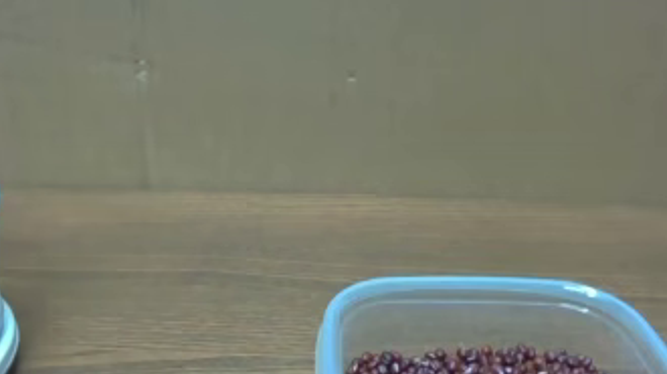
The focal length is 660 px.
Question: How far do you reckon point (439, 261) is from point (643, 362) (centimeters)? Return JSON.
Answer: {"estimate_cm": 22.5}

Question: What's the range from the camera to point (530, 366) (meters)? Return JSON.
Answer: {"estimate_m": 0.331}

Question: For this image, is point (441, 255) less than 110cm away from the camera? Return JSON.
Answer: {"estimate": true}

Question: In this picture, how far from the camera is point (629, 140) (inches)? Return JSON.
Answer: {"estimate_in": 24.1}

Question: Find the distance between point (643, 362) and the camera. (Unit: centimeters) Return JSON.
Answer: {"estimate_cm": 30.5}

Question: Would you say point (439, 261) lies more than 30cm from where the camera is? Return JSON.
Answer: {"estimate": true}

